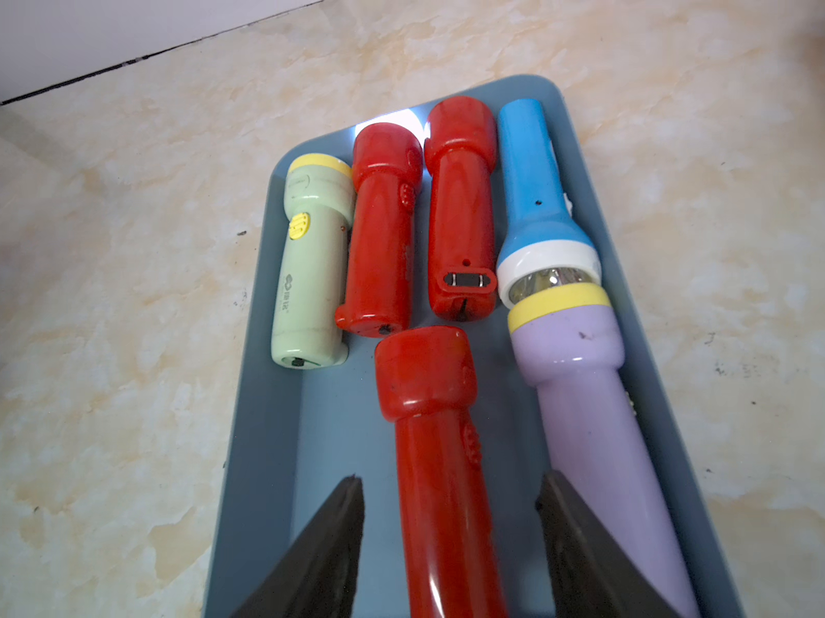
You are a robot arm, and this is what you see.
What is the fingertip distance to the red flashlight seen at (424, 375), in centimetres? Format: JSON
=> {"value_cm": 5.9}
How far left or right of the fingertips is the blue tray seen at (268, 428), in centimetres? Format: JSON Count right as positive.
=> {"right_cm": -9.7}
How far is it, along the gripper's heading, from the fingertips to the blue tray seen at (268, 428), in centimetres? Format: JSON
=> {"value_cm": 7.1}
